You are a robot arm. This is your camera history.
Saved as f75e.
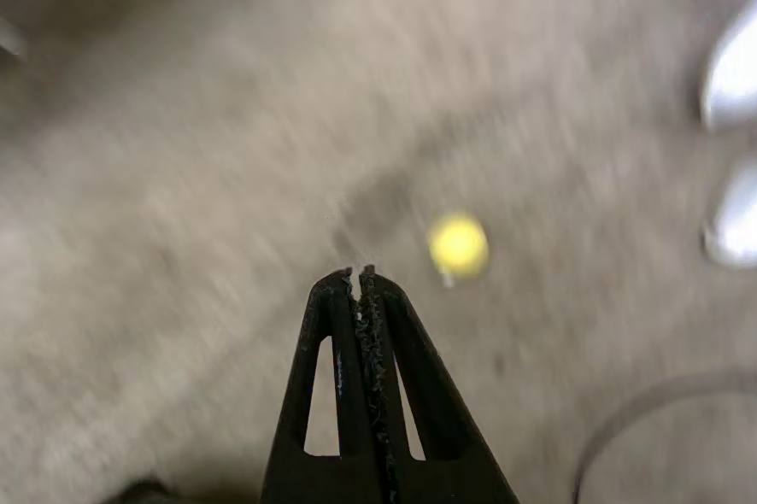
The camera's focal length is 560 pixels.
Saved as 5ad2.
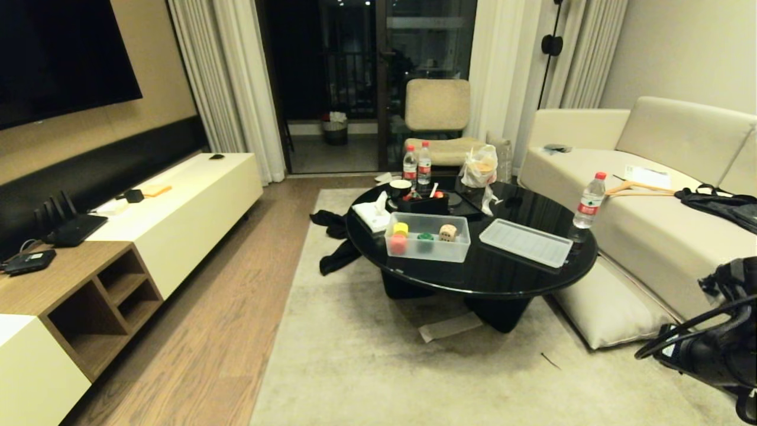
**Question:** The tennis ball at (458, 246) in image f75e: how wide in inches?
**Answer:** ~2.5 inches

